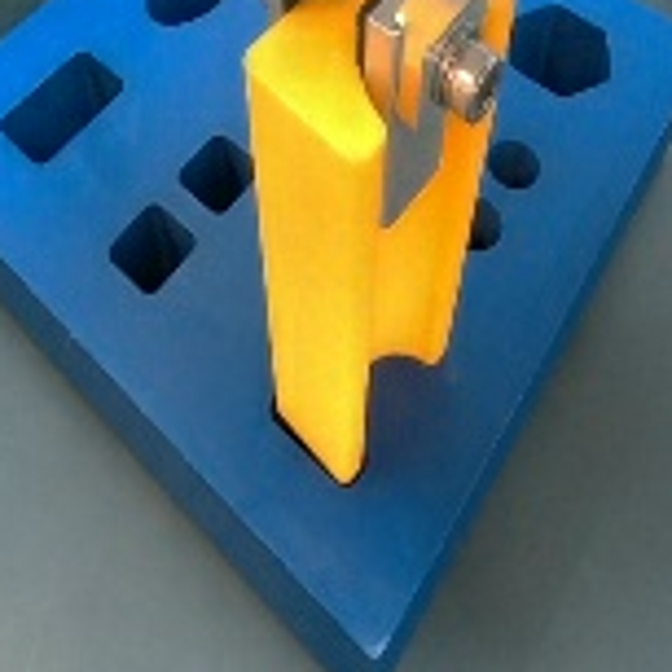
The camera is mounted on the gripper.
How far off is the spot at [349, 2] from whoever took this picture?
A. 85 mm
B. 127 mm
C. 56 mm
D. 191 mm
B
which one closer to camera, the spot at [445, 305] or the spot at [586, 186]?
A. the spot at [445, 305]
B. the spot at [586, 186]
A
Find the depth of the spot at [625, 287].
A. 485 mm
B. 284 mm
B
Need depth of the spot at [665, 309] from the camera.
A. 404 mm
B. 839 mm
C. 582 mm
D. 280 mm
D
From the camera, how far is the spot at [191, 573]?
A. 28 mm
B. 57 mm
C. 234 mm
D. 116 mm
C
